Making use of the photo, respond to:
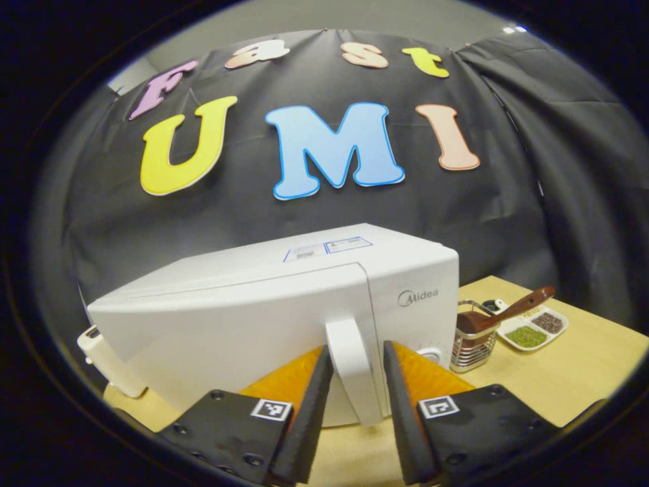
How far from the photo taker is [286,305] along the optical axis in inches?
5.18

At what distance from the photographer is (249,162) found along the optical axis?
508mm

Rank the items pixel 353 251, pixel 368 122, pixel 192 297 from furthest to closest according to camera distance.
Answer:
pixel 368 122 > pixel 353 251 > pixel 192 297

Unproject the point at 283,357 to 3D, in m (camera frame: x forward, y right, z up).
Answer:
(0.137, -0.033, -0.094)

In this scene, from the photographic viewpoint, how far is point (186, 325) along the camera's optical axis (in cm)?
12.9

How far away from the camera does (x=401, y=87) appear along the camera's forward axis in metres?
0.551

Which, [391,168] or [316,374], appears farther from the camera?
[391,168]

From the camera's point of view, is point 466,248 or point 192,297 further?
point 466,248

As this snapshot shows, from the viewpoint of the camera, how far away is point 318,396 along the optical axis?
7.9 cm

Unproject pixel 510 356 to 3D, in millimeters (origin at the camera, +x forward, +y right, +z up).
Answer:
(221, 317, -231)

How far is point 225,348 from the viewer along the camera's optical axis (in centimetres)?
13.4

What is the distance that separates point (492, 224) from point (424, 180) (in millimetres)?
297

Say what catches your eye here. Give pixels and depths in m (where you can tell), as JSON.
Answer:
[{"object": "wire basket", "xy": [472, 337]}, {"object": "microwave oven", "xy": [274, 318], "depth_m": 0.132}, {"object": "white toaster", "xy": [105, 362]}, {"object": "white door handle", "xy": [351, 379], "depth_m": 0.108}, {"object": "wooden spoon", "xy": [510, 311], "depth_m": 0.191}]

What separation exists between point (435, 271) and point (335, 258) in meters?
0.081

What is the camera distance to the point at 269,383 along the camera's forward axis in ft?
0.288

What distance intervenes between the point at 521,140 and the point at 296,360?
1.152 metres

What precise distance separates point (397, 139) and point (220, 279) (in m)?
0.614

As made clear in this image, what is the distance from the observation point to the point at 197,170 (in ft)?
1.569
